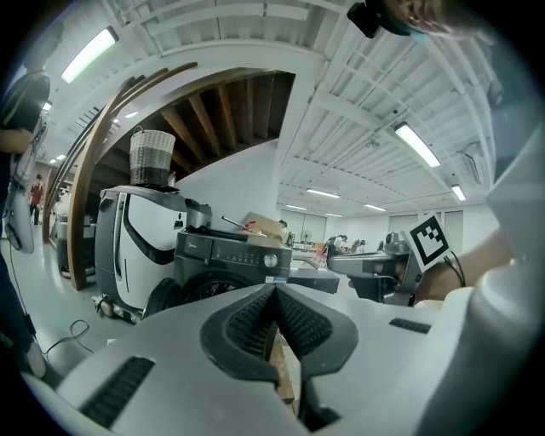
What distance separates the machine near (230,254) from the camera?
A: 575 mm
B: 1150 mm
A
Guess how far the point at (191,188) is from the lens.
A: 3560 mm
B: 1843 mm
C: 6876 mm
B
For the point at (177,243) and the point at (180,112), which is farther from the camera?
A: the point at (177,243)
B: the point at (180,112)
B
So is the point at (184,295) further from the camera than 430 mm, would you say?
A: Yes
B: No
A
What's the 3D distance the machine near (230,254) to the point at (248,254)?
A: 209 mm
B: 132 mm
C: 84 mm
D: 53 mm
C
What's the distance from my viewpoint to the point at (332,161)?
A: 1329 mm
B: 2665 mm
B
